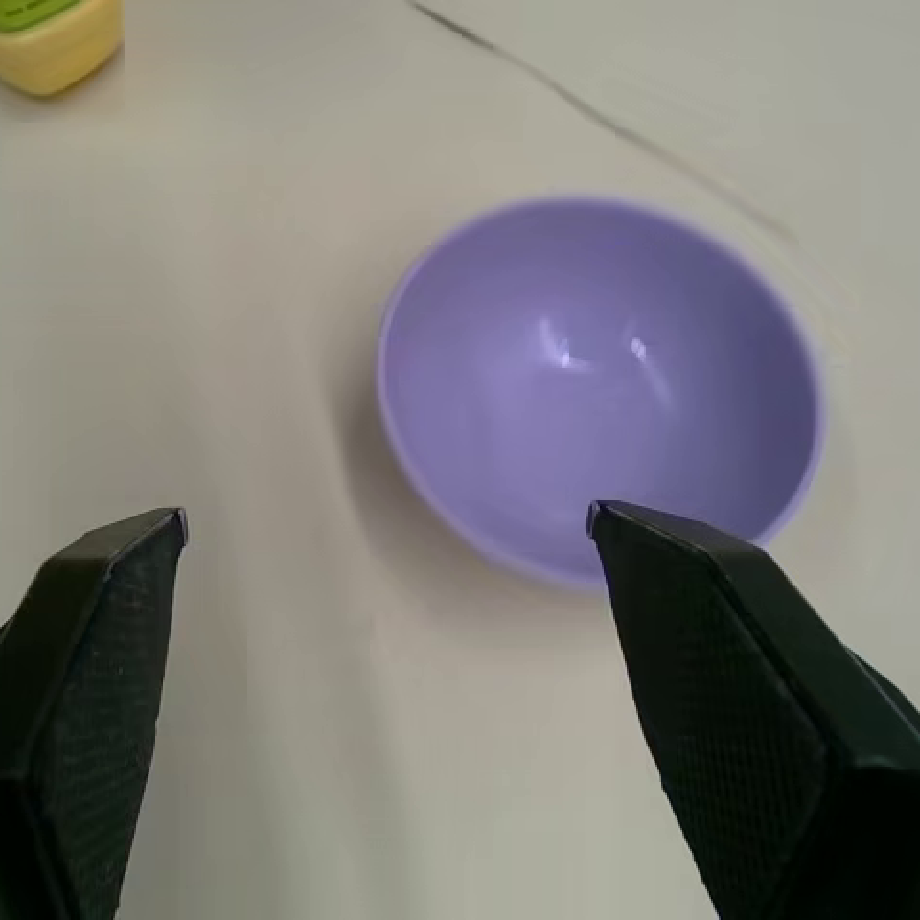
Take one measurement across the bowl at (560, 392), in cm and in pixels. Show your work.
Physical span ≈ 13.5 cm
Edge pixels: (387, 437), (799, 332)
Apparent span = √((799 − 387)² + (437 − 332)²) = 425 px
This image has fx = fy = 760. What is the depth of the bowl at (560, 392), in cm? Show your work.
Depth = focal length × physical span ÷ apparent span = 760 × 13.5 ÷ 425 = 24.1 cm
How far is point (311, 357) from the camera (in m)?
0.282
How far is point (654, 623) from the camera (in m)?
0.085
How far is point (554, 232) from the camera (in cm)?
25.7
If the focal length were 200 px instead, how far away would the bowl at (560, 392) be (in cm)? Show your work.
Depth = focal length × physical span ÷ apparent span = 200 × 13.5 ÷ 425 = 6.4 cm
